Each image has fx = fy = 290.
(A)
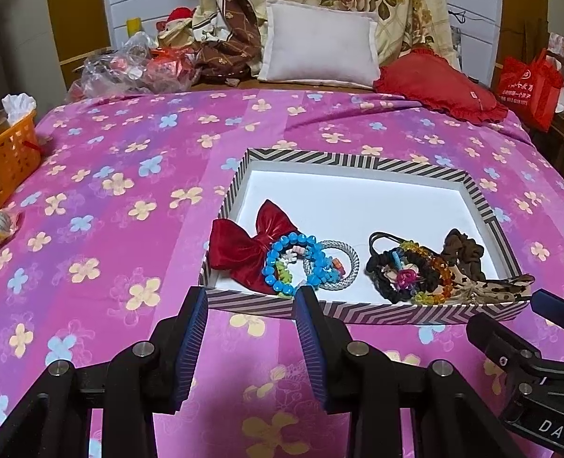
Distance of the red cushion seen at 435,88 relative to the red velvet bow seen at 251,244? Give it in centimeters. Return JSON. {"value_cm": 71.6}
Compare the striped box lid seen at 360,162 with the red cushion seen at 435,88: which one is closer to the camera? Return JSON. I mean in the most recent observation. {"value": "striped box lid"}
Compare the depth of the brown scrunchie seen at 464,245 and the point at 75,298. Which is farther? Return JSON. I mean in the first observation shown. {"value": "brown scrunchie seen at 464,245"}
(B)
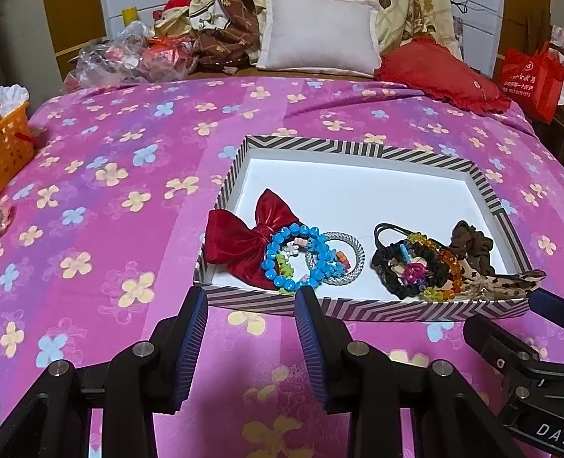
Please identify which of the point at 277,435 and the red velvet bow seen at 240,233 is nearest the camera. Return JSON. {"value": "point at 277,435"}
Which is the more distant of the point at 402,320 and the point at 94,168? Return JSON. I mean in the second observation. {"value": "point at 94,168"}
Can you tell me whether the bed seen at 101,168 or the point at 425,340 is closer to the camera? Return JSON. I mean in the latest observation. {"value": "point at 425,340"}
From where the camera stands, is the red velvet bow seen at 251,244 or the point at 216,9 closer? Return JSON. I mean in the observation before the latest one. {"value": "red velvet bow seen at 251,244"}
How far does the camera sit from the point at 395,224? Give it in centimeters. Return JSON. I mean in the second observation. {"value_cm": 30.0}
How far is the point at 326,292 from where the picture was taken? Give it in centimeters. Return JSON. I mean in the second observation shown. {"value_cm": 24.2}
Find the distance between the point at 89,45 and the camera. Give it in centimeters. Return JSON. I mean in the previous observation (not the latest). {"value_cm": 88.9}
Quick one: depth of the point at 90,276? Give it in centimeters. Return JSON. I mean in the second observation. {"value_cm": 24.2}
